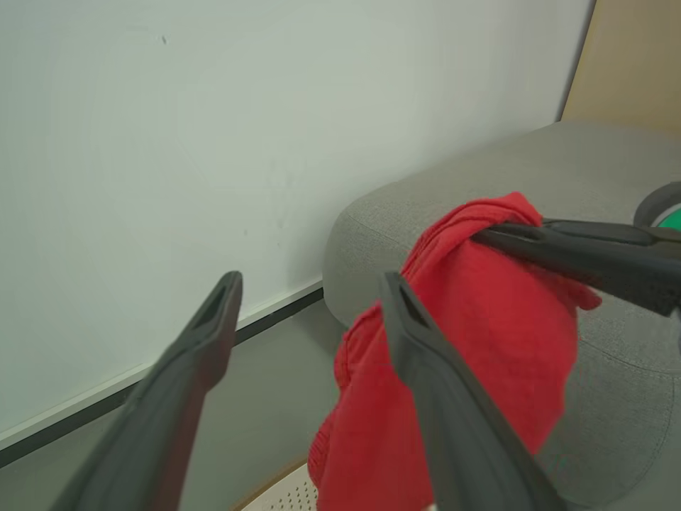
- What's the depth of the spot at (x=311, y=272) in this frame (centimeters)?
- 81.9 cm.
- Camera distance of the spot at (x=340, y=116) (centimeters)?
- 69.5 cm.
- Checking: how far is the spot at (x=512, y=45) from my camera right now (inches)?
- 39.3 in.
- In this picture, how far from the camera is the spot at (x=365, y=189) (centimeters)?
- 83.5 cm.
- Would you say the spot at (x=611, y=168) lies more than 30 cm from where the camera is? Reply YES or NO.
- YES.
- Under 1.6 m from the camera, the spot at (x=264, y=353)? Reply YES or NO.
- YES.
